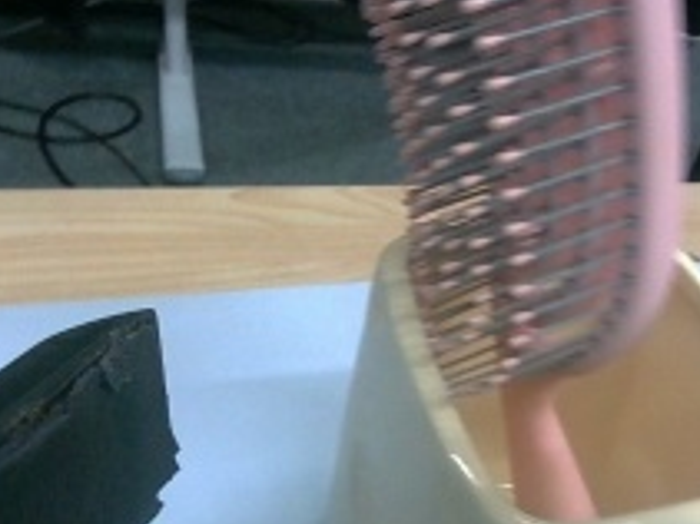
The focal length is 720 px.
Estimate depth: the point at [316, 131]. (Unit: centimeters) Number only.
157.6
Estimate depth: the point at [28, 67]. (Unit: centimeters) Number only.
157.8
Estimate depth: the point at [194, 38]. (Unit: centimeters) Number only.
179.7
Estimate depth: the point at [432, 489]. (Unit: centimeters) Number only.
12.4
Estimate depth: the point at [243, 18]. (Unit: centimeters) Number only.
192.4
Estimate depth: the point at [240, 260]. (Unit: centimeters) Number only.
33.8
